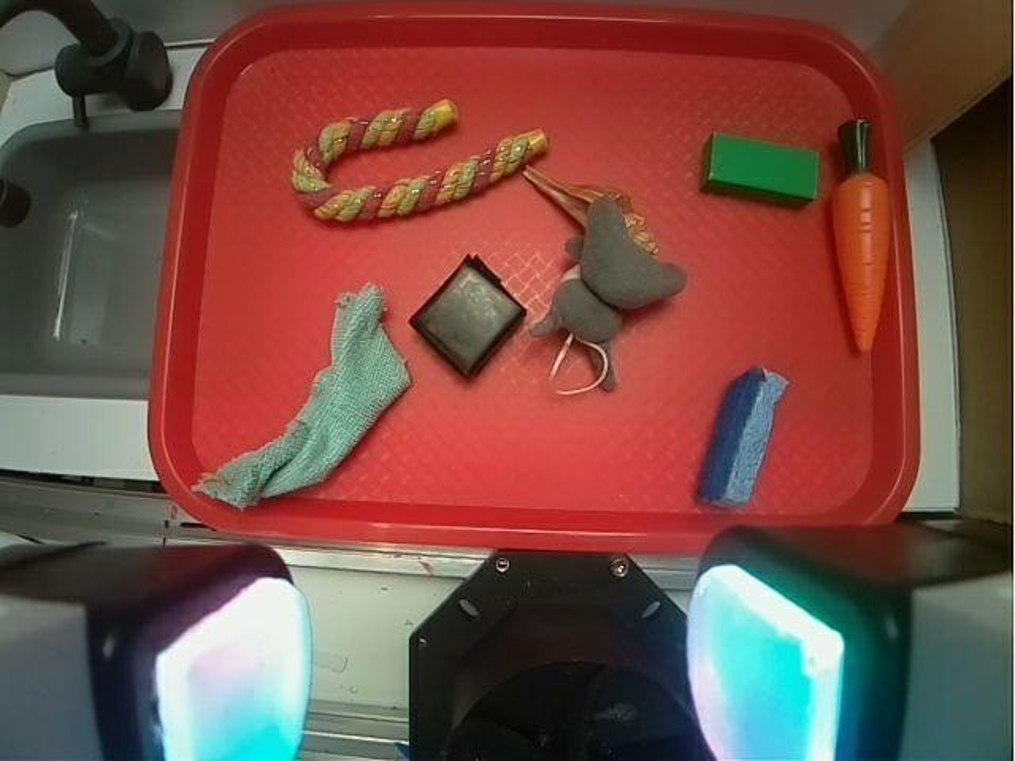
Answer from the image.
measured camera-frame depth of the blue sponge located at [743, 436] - 25.2 centimeters
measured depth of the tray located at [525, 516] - 27.1 centimeters
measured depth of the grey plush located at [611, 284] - 24.5 centimeters
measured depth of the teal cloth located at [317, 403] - 27.0 centimeters
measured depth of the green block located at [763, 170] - 28.0 centimeters
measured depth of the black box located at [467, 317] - 26.2 centimeters
